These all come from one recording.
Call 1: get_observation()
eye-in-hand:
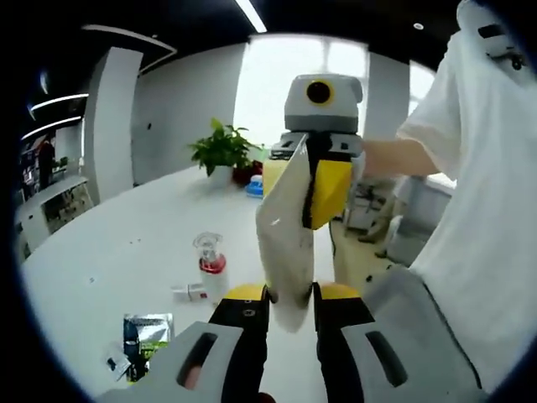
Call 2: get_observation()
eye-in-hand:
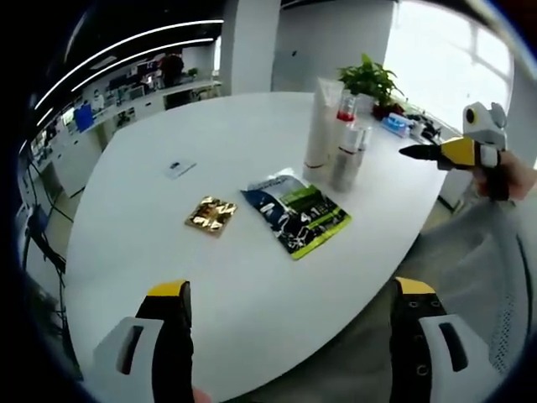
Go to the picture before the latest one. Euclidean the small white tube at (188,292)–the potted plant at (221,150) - 74 centimetres
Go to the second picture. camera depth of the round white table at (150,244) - 20 centimetres
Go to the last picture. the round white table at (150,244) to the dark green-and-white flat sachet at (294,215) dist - 22 centimetres
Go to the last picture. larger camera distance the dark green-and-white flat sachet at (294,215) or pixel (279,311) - the dark green-and-white flat sachet at (294,215)
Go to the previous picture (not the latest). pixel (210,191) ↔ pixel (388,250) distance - 124 centimetres
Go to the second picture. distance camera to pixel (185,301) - 8 centimetres
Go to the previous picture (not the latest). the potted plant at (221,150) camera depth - 84 centimetres
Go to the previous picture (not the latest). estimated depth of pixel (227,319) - 7 centimetres
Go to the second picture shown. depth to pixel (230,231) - 23 centimetres
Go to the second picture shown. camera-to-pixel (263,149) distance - 40 centimetres
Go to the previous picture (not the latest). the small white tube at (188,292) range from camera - 28 centimetres
